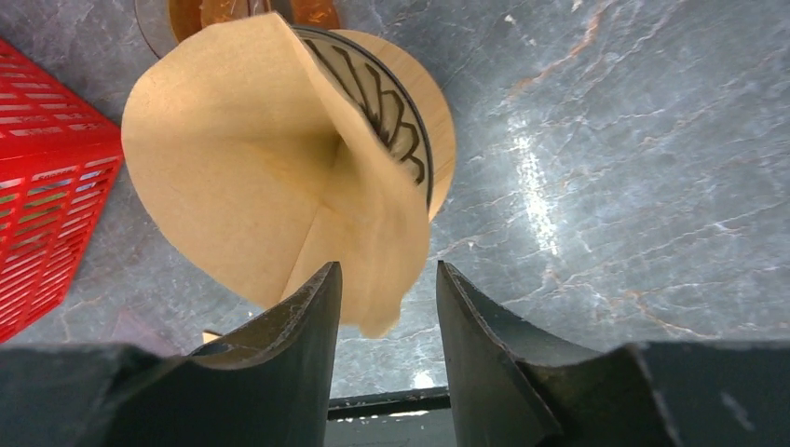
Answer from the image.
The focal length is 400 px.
- How far sideways must you move the gripper to be aligned with the red basket located at (61, 155)? I need it in m.
- left: 0.261m
- Would you say the brown paper coffee filter located at (275, 190) is left or right of the gripper?
- left
